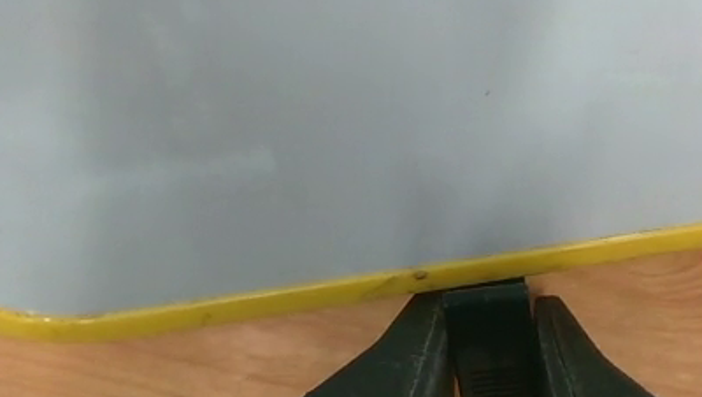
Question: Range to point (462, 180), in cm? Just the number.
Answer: 11.7

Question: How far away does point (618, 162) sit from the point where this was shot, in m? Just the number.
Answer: 0.113

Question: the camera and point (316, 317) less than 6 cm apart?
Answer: Nope

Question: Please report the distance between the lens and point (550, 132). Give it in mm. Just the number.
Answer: 109

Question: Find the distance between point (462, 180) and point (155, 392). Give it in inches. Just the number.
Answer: 3.1

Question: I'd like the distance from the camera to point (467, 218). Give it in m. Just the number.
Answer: 0.124

